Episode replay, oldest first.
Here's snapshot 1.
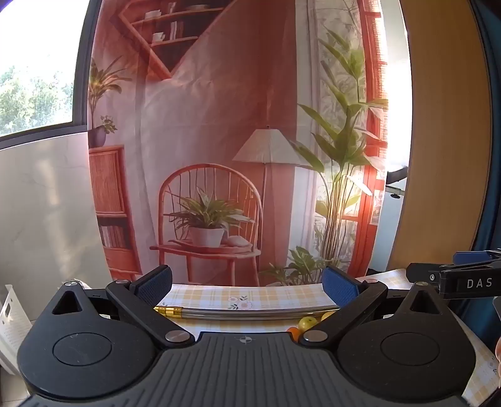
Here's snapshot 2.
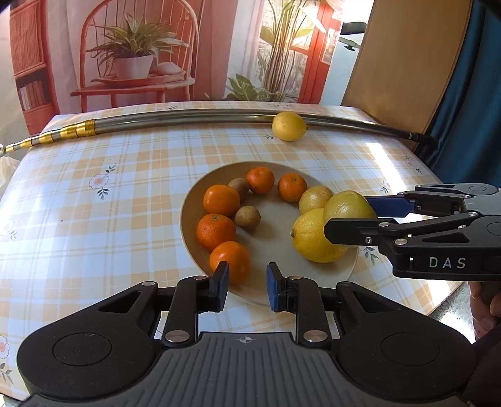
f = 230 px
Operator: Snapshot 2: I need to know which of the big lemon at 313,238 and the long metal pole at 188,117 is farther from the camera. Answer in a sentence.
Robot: Measured from the camera, the farther of the big lemon at 313,238 and the long metal pole at 188,117 is the long metal pole.
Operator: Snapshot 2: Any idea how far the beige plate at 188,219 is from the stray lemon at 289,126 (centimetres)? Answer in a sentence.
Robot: As the crow flies, the beige plate at 188,219 to the stray lemon at 289,126 is 24.1 cm.
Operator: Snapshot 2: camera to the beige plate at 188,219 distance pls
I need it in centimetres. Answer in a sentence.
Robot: Seen from the camera, the beige plate at 188,219 lies at a depth of 22.5 cm.
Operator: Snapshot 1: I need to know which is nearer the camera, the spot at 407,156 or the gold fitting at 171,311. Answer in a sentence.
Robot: Of the spot at 407,156 and the gold fitting at 171,311, the one in front from the camera's view is the gold fitting at 171,311.
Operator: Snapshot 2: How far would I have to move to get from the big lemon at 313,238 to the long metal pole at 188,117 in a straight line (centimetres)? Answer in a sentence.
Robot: The long metal pole at 188,117 lies at a distance from the big lemon at 313,238 of about 30.2 cm.
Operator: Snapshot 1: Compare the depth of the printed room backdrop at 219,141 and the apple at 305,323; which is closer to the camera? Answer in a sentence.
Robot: Weighing the printed room backdrop at 219,141 against the apple at 305,323 for camera distance, the nearer is the apple.
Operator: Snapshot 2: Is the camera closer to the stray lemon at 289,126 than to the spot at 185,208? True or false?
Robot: False
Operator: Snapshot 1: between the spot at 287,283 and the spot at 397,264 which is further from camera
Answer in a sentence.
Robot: Between the spot at 287,283 and the spot at 397,264, the greater distance from the camera belongs to the spot at 287,283.
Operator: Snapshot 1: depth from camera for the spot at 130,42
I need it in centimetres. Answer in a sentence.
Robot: The distance between the lens and the spot at 130,42 is 65.4 cm.
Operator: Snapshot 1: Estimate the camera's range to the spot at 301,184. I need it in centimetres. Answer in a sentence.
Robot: Measured from the camera, the spot at 301,184 is 81.3 cm away.
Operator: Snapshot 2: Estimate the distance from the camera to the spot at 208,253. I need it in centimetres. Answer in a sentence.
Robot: The spot at 208,253 sits 21.1 cm from the camera.
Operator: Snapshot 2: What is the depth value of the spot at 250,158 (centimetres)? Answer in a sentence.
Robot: The camera's distance to the spot at 250,158 comes out to 34.9 cm.
